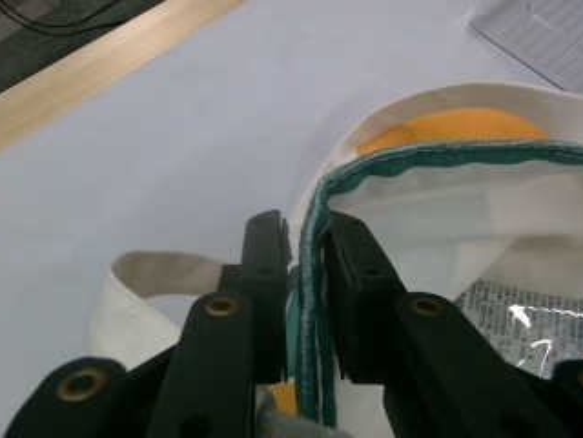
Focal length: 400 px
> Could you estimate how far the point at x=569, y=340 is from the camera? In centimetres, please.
It's about 20.4 cm away.
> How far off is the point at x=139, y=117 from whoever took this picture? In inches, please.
About 11.2 in.
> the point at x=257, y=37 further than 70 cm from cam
No.
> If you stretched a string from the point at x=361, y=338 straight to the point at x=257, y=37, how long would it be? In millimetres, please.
Estimated: 300 mm.
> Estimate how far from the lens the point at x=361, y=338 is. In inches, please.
3.2 in from the camera.
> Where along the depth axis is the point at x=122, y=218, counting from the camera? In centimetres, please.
Somewhere near 25.3 cm.
